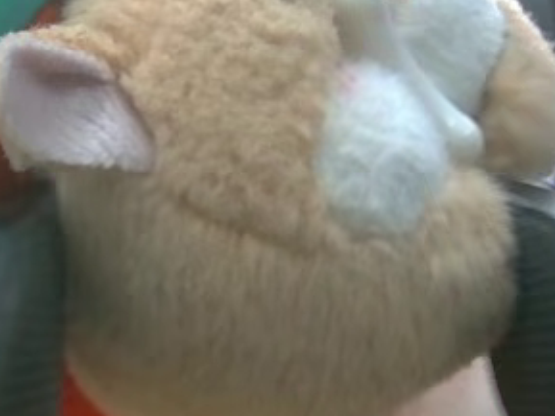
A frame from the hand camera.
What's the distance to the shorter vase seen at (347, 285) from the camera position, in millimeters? no shorter vase in view
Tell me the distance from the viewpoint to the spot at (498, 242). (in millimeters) 87
